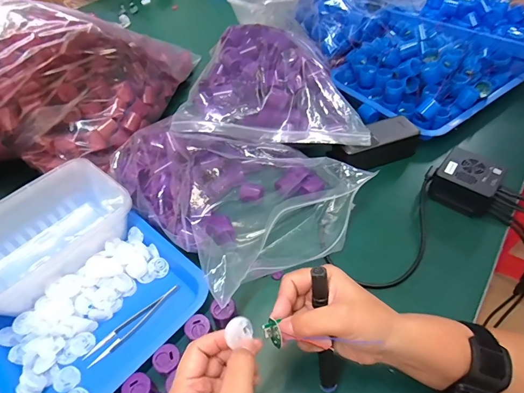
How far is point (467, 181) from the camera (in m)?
0.49
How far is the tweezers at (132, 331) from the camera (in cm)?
42.6
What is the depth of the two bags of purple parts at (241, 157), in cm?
53.0
